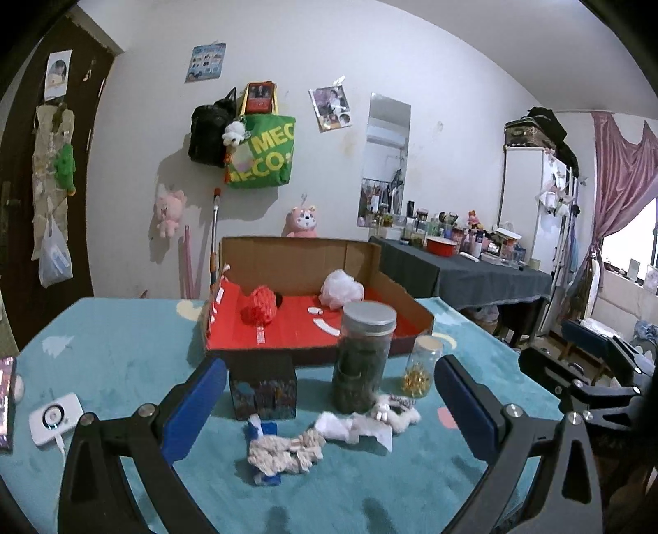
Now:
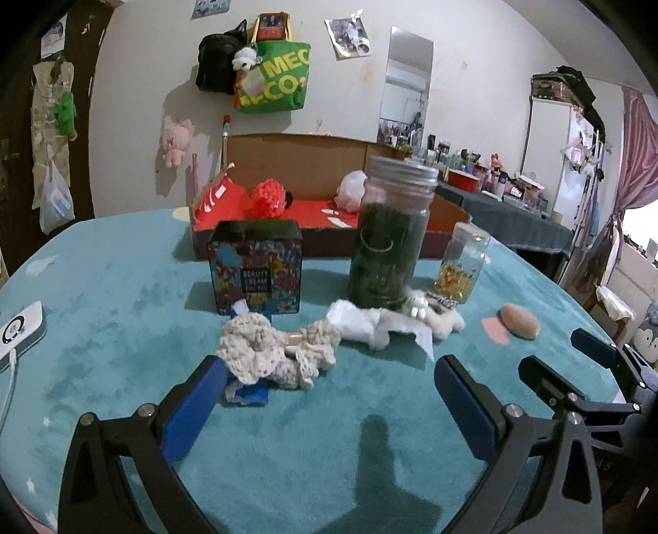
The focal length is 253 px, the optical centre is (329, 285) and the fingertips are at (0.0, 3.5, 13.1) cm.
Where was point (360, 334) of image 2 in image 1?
[339, 436]
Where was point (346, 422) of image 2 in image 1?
[332, 493]
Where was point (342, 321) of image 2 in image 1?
[327, 428]
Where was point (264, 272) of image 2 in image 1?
[270, 396]
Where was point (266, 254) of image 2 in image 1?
[271, 387]
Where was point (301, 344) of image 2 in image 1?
[299, 447]
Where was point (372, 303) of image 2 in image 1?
[348, 409]
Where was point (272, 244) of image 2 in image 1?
[275, 381]
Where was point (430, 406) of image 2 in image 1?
[388, 480]
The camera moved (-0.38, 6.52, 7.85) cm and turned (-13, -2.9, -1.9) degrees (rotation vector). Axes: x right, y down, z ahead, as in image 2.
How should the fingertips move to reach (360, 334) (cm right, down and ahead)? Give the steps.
In image 1: (339, 436)
Lens distortion: too large to triangulate
Depth by eye ~ 16.9 cm
Right of the camera = (x - centre x) * depth / focal length = (360 - 329) * 16.9 / 253 = 2.1 cm
Down from the camera = (y - centre y) * depth / focal length = (334 - 285) * 16.9 / 253 = 3.3 cm
From the fingertips = (right, down, depth) - fingertips = (2.1, 3.3, 16.9) - (0.0, 3.5, 13.1) = (2.1, -0.2, 3.8) cm
Would the fingertips close on that exact spot? no
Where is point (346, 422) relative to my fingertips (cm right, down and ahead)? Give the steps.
In image 1: (332, 493)
Lens distortion: too large to triangulate
Depth by eye ~ 12.6 cm
Right of the camera ~ 0.9 cm
Down from the camera ~ 7.7 cm
From the fingertips = (right, down, depth) - fingertips = (0.9, 7.7, 12.6) - (0.0, 3.5, 13.1) = (0.9, 4.2, -0.5) cm
Would the fingertips close on that exact spot? no
